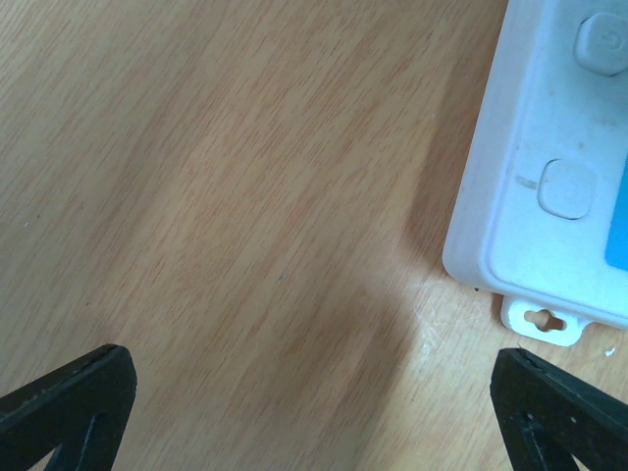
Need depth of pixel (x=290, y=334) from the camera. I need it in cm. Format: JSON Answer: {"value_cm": 12.6}
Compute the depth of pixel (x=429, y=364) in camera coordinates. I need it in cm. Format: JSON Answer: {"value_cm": 12.9}
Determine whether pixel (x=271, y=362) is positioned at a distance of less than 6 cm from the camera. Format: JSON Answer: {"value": false}
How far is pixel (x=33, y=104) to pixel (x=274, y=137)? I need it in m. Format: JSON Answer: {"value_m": 0.078}
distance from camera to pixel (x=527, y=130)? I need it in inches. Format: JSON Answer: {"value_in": 4.0}
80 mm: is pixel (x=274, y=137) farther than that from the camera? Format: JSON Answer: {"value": true}
